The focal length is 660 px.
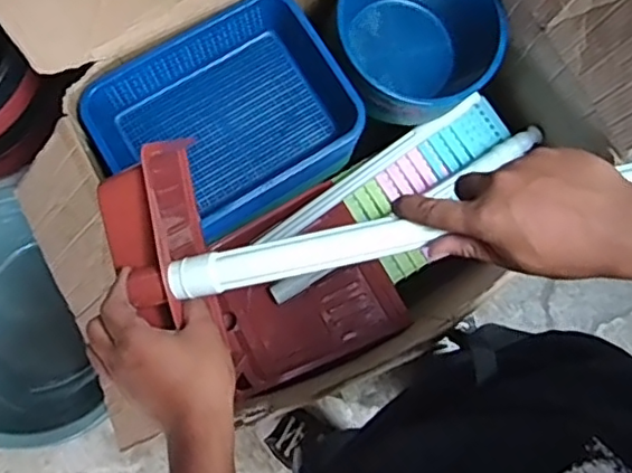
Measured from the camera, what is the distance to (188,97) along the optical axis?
96.1 centimetres

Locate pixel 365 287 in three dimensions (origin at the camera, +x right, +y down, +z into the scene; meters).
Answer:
(0.076, 0.076, 1.064)

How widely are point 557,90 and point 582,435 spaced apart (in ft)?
2.378

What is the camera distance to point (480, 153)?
1118 millimetres

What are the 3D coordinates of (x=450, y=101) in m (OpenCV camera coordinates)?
(0.205, -0.212, 1.003)

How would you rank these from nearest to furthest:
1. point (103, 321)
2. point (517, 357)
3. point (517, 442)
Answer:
point (517, 442), point (103, 321), point (517, 357)

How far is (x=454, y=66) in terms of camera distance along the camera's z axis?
104.4cm

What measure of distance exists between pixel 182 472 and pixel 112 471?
959 millimetres

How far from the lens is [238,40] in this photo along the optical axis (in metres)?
0.971

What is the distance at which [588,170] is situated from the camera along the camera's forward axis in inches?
17.05

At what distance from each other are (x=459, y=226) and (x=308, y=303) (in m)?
0.631

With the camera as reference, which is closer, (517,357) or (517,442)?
(517,442)

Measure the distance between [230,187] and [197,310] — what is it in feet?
1.479

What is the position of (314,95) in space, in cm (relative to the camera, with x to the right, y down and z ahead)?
(-0.3, -22.1, 99.9)

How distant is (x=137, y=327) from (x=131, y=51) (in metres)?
0.550

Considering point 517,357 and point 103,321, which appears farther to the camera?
point 517,357

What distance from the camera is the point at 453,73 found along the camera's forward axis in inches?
41.08

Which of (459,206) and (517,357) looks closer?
(459,206)

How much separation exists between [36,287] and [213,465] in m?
0.763

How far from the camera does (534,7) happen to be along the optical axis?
2.959 ft

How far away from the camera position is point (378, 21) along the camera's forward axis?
43.18 inches

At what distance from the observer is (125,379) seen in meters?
0.495

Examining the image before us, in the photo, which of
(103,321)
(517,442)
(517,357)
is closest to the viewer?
(517,442)
